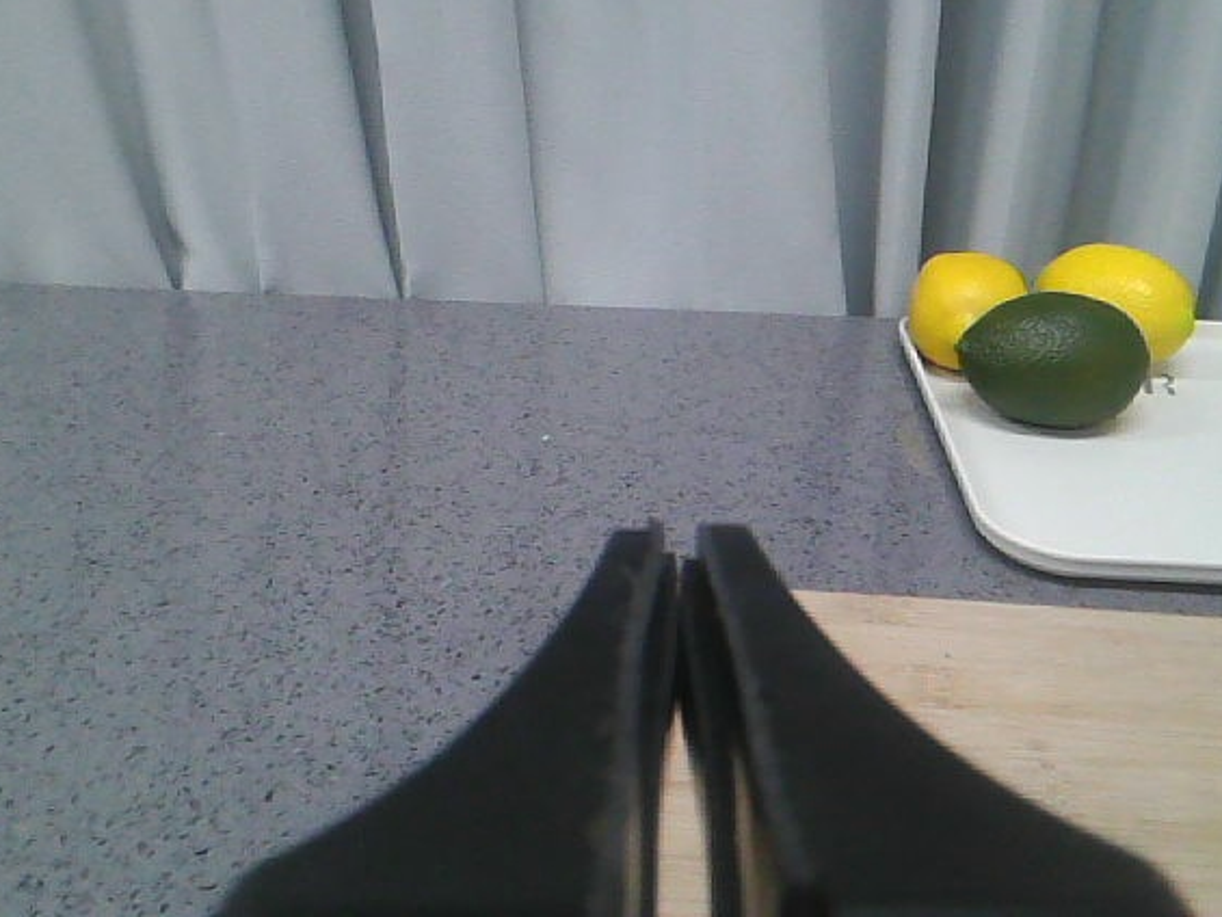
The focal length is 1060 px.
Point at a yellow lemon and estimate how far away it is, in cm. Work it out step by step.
Location: (963, 284)
Opposite edges: (917, 344), (993, 256)
Span in pixels = sqrt((993 - 917)^2 + (344 - 256)^2) = 116 px
True span ≈ 6.3 cm
Distance = focal length * true span / span in pixels = 1060 * 6.3 / 116 = 57.6 cm
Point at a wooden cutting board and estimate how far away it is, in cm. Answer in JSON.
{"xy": [1203, 742], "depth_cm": 30.6}
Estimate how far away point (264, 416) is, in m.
0.513
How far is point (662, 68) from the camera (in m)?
0.614
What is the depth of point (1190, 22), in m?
0.618
